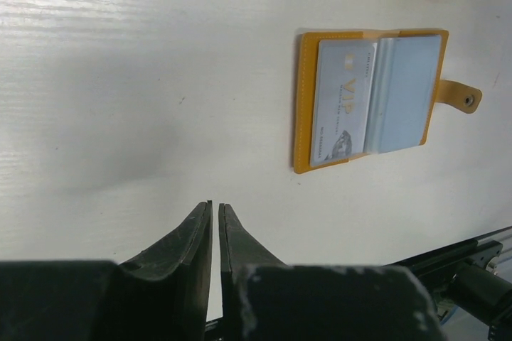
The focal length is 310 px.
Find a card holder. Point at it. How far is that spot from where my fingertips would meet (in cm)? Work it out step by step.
Where the fingertips would meet: at (217, 208), depth ≈ 14.9 cm
Card holder: at (372, 87), depth ≈ 24.7 cm
Ahead = object depth − fingertip depth = 24.7 − 14.9 = 9.8 cm
Right of the fingertips ≈ 12.2 cm
Down from the fingertips ≈ -8.7 cm
Distance = √(ahead² + right² + down²) = √(9.8² + 12.2² + (-8.7)²) = 17.9 cm
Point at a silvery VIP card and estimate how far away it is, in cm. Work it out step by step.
Position in the image: (347, 55)
Opposite edges: (339, 159), (348, 40)
Apparent span = √((348 − 339)² + (159 − 40)²) = 119 px
Actual span ≈ 9.1 cm
Depth = focal length × actual span / apparent span = 310 × 9.1 / 119 = 23.7 cm
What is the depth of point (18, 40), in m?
0.152
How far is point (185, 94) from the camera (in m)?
0.196
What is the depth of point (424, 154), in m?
0.317
